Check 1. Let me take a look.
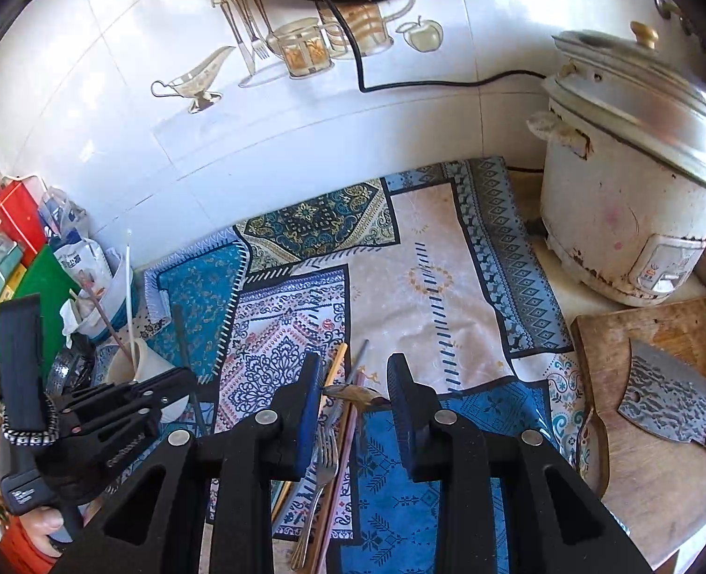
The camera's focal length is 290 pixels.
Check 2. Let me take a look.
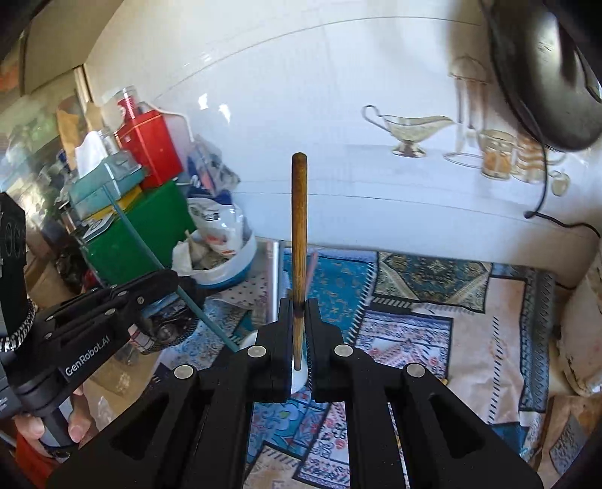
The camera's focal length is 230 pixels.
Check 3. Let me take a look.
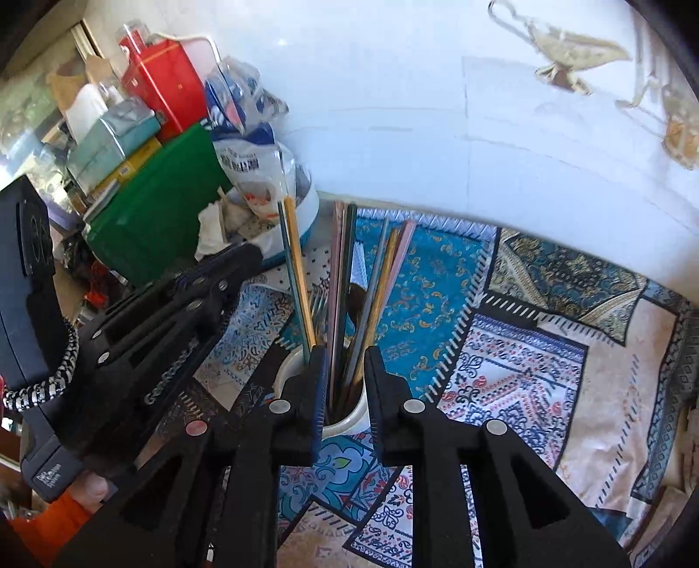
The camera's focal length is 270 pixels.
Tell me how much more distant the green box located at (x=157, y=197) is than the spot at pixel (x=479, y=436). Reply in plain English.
That's about 27.9 cm.
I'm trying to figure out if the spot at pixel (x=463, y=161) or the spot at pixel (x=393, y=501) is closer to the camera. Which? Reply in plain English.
Closer: the spot at pixel (x=393, y=501)
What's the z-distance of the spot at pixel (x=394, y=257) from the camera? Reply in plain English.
It's roughly 15.8 cm from the lens.
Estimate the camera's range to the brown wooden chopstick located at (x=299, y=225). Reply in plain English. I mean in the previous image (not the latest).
Estimated at 9.2 cm.
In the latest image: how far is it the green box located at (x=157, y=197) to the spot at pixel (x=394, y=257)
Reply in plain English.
About 40.0 cm apart.
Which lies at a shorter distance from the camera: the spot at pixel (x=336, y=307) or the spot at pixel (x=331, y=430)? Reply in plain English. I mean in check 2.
It looks like the spot at pixel (x=331, y=430) is nearer.
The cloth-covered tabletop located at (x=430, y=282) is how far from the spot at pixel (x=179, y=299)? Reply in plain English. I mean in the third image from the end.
About 42.0 cm apart.
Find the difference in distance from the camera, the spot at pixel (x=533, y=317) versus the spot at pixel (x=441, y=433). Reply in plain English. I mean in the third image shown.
About 20.9 cm.
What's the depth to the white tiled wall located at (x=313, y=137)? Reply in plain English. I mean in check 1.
33.6 cm, roughly.
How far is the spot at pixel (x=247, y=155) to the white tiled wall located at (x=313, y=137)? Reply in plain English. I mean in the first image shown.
About 9.6 cm, straight-line.
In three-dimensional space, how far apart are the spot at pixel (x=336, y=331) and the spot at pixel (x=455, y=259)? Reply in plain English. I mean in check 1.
That's roughly 17.3 cm.
